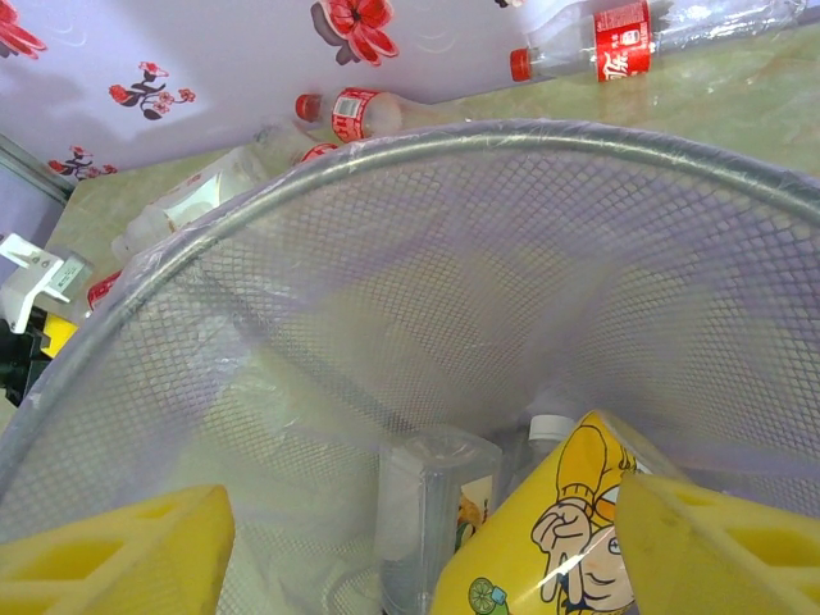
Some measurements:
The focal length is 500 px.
Prompt: What lateral and vertical jog brings the TCP onto the line toward the yellow bottle @ 564,540?
Response: Shift 5.9 cm to the right and 9.8 cm down.

Prompt: Depth reading at the yellow bottle @ 564,540?
Response: Looks like 20.1 cm.

